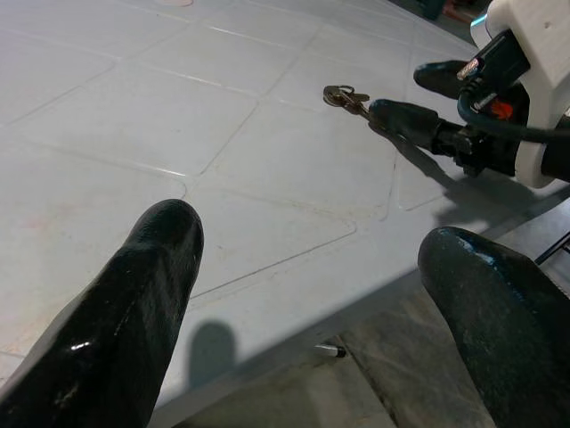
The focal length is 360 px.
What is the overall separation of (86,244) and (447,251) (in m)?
0.143

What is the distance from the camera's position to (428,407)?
854 mm

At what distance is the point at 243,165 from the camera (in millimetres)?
211

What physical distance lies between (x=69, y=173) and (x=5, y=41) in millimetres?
154

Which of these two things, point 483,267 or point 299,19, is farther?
point 299,19

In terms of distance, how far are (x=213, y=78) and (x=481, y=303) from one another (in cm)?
25.3

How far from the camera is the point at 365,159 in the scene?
238 mm

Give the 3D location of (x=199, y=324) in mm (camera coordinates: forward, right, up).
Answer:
(142, -36, -43)

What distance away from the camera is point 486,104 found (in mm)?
164

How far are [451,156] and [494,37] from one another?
100mm

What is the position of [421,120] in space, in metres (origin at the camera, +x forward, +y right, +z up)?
(0.237, 0.088, 0.062)

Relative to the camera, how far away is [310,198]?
7.97 inches

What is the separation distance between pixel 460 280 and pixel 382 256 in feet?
0.329

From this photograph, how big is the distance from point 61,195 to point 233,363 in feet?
0.378

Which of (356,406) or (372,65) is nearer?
(372,65)

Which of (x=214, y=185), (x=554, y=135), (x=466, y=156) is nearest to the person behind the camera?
(x=554, y=135)

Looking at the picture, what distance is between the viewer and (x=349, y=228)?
0.631 feet

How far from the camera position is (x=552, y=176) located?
190mm

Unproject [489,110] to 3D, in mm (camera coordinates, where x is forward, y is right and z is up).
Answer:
(174, 98, 51)

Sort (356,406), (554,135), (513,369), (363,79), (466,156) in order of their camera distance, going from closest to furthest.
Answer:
(513,369), (554,135), (466,156), (363,79), (356,406)

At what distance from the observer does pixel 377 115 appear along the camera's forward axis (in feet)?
0.857

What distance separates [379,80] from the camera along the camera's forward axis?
0.328 meters

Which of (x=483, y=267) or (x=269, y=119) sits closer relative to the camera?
(x=483, y=267)
